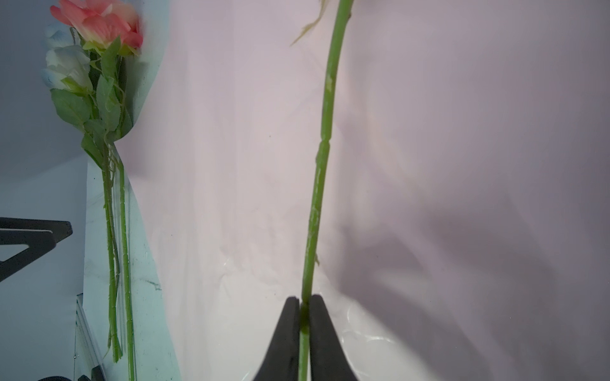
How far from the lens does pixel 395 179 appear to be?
0.298ft

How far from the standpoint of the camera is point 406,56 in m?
0.09

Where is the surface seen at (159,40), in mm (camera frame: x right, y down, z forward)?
(-153, -146, 232)

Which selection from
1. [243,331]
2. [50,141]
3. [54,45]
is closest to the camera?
[243,331]

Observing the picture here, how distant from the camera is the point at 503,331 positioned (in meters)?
0.07

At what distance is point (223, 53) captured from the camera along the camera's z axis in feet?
0.52

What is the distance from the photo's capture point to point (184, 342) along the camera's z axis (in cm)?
20.6

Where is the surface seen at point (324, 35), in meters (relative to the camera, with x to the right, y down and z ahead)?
(0.012, -0.070, 0.108)

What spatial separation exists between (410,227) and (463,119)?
42 millimetres

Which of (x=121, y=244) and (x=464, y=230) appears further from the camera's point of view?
(x=121, y=244)

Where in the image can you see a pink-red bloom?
[99,23]

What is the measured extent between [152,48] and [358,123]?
0.890ft

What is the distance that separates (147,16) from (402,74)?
315 millimetres

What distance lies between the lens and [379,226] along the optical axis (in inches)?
3.77

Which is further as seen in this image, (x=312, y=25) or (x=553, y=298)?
(x=312, y=25)

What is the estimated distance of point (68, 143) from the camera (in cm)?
45.1

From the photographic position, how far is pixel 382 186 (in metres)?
0.09

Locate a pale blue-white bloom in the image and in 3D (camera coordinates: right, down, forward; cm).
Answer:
(67, 64), at (-33.2, -16.0, 30.4)

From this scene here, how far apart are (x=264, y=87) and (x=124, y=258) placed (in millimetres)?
322
